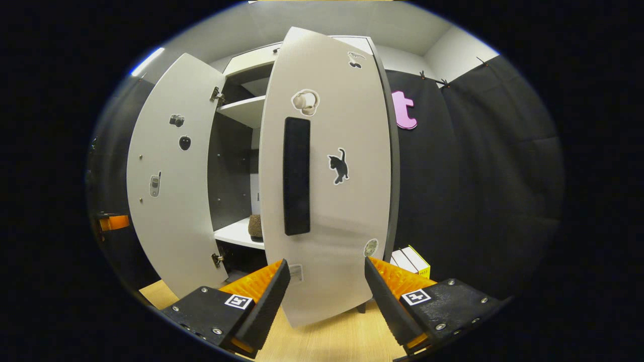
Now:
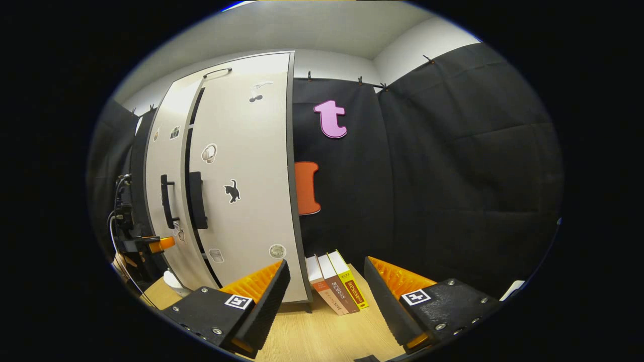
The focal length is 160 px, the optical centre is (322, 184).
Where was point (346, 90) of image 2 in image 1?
[412, 83]
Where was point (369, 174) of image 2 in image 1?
[438, 170]
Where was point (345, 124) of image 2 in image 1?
[415, 117]
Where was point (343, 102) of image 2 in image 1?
[411, 94]
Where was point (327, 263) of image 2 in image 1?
[404, 259]
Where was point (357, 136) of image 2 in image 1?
[426, 129]
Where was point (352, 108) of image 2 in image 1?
[419, 101]
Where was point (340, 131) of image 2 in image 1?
[410, 123]
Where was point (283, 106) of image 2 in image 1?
[381, 84]
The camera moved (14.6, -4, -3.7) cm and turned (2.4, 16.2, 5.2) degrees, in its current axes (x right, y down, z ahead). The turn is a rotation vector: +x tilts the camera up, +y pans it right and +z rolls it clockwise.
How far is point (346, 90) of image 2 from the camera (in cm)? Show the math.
Same point in image 1: (412, 83)
Lens distortion: too large to triangulate
Estimated depth ≈ 104.1 cm
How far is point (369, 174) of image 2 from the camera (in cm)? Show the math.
Same point in image 1: (438, 170)
Lens distortion: too large to triangulate
Estimated depth ≈ 98.4 cm
